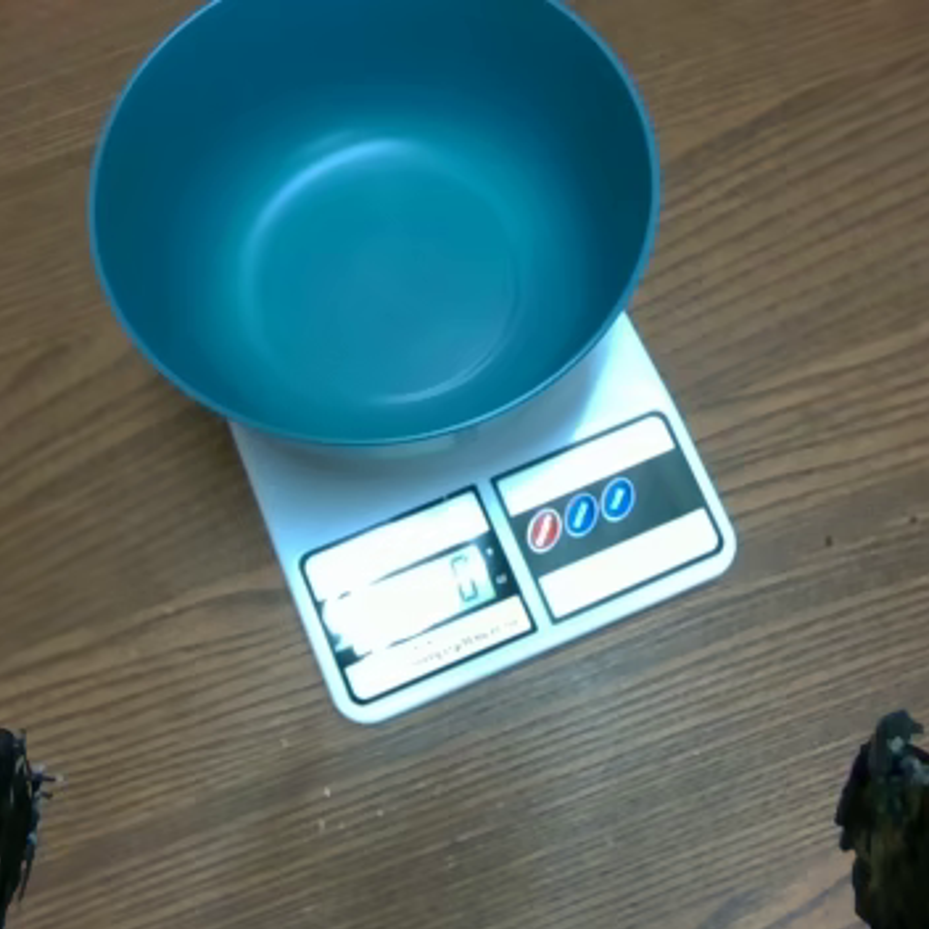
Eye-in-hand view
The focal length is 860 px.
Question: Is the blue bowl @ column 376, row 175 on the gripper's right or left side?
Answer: left

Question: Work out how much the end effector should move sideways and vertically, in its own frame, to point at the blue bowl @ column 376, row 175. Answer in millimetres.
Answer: left: 28; up: 33

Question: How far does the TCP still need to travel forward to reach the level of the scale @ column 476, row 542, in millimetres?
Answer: 189

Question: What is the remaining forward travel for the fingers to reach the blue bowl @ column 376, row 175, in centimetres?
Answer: 26.2

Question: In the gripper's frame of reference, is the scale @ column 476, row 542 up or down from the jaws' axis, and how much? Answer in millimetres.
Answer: down: 80

